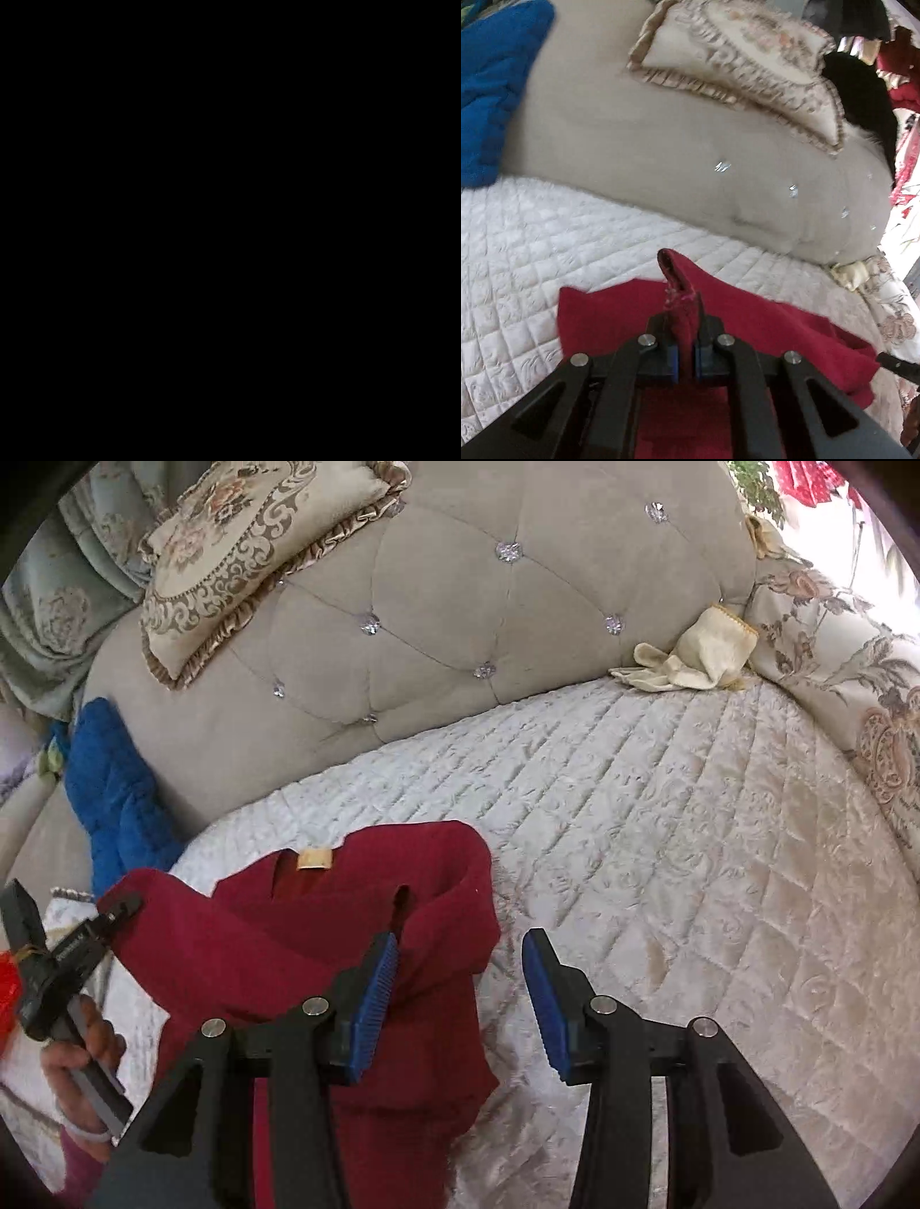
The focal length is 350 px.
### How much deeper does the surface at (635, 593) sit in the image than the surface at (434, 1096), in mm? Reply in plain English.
I'd say 124 millimeters.

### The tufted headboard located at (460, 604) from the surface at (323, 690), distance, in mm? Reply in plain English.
About 191 millimeters, straight-line.

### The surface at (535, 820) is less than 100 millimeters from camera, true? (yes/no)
No.

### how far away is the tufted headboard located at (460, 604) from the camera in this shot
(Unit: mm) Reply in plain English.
Depth: 288 millimeters.

